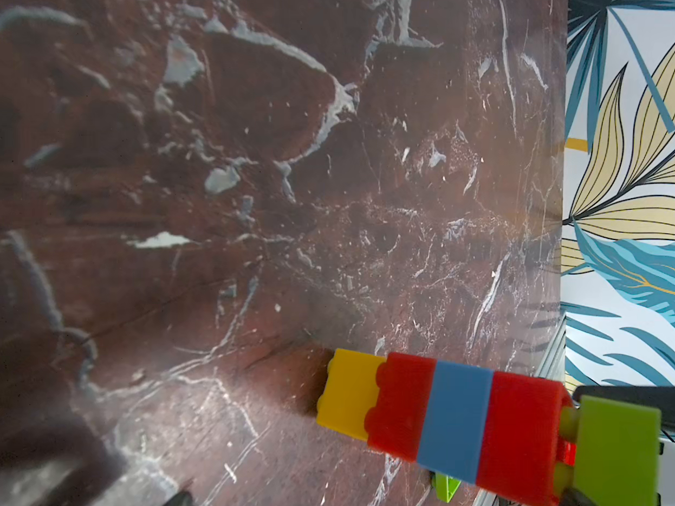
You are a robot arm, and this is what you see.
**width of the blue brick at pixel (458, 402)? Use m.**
0.020

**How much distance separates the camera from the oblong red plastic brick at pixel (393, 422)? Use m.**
0.136

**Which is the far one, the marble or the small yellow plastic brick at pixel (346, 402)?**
small yellow plastic brick

